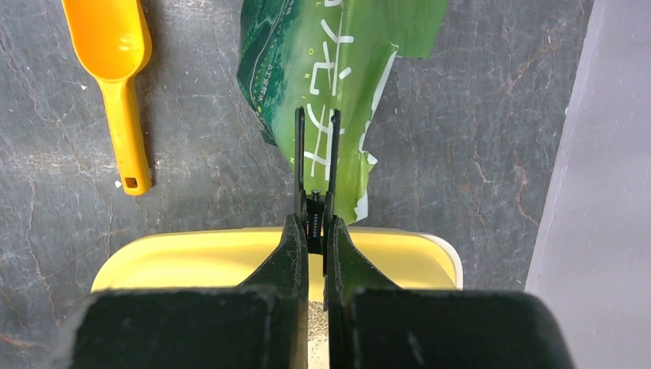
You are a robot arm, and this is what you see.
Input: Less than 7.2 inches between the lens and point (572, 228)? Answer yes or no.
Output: No
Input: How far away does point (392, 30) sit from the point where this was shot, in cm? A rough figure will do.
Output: 18
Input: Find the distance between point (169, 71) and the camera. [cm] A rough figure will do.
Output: 33
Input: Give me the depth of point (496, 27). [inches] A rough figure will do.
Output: 16
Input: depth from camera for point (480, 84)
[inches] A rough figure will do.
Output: 16
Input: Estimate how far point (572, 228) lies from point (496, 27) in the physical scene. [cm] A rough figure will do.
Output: 29
